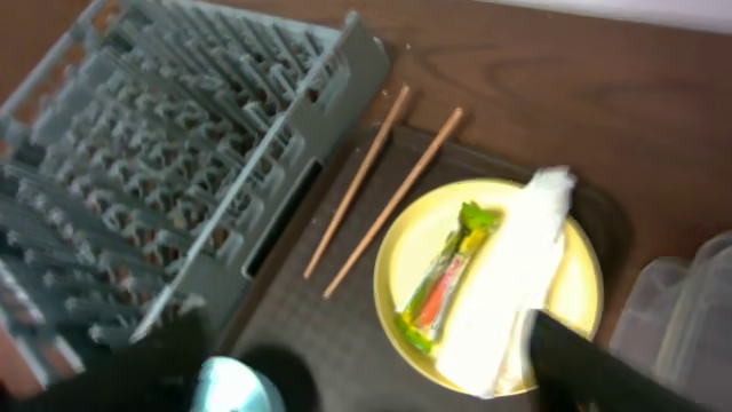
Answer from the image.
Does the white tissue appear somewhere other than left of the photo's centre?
yes
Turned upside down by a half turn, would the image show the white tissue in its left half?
yes
